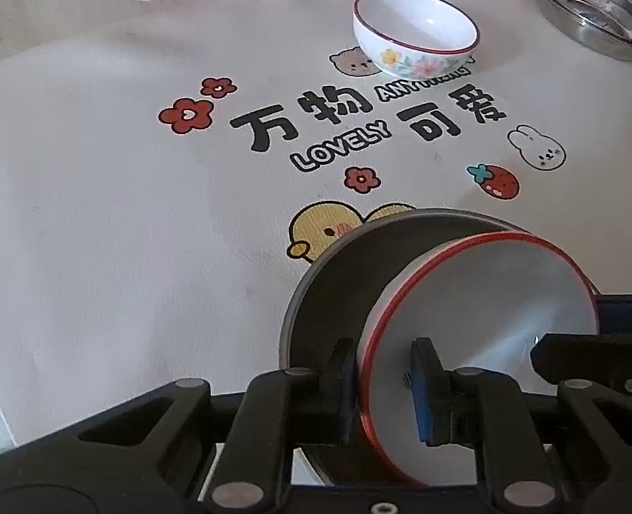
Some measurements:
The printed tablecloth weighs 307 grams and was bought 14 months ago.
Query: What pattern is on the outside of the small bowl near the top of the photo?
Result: It has a colourful floral pattern.
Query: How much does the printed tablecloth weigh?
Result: The tablecloth weighs 307 grams.
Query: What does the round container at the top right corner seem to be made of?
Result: Shiny metal
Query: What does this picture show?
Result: A black gripper holds a red-rimmed white bowl over a round grey metal container on a white tablecloth printed with cartoons, with a floral bowl and another metal container at the top.
Query: Which is the far one, the grey metal pan at (339, 299) or the surface at (8, 254)?
Result: the surface at (8, 254)
Query: What's the distance from my viewpoint to the point at (113, 226), in cm?
Result: 22.4 cm
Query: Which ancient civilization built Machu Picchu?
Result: Machu Picchu was built by the Inca in the 15th century.
